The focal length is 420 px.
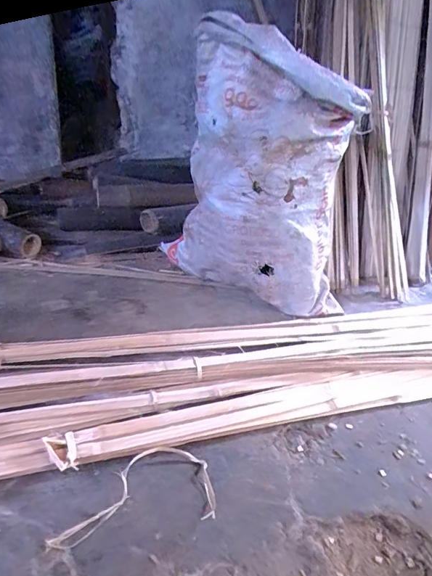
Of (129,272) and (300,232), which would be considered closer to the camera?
(300,232)

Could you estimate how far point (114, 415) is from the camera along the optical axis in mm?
744

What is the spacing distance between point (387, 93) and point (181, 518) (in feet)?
4.05

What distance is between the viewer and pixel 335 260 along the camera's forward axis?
48.86 inches

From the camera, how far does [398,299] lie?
48.65 inches

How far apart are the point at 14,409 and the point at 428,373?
33.57 inches

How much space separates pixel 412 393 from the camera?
892 millimetres

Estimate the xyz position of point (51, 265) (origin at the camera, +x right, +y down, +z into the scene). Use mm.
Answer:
(-493, -66, 1243)

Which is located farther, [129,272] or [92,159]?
[92,159]

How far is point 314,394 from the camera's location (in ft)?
2.74

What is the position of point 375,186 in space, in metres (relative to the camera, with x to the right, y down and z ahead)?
(0.477, -0.302, 1.243)

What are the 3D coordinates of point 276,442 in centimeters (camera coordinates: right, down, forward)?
(11.0, 28.3, 75.6)

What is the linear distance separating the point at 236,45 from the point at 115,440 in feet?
2.58

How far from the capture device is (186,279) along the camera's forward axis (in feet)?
3.97

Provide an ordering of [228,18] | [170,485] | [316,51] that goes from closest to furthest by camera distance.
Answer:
[170,485]
[228,18]
[316,51]

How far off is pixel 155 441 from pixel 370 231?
92.5 centimetres

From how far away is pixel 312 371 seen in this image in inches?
34.63

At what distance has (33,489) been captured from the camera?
0.63 m

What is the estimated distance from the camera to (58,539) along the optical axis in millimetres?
571

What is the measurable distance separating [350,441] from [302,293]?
0.41m

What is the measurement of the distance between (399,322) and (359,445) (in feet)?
1.33

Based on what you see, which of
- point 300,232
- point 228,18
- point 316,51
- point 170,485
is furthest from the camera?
point 316,51
